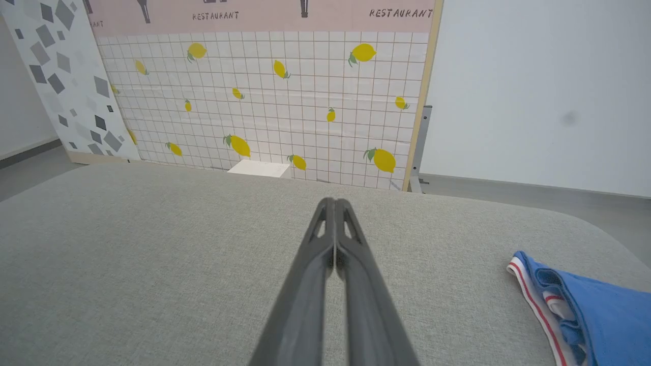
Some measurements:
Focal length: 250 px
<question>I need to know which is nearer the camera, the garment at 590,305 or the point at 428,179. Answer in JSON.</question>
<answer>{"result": "garment at 590,305"}</answer>
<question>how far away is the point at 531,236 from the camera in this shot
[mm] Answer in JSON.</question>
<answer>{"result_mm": 347}</answer>
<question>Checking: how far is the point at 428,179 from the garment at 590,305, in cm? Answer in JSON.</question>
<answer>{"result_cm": 94.6}</answer>
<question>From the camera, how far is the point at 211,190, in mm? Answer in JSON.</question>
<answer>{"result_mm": 440}</answer>
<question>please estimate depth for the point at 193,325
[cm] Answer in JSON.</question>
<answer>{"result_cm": 23.0}</answer>
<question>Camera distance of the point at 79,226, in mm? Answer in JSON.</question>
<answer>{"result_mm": 352}</answer>
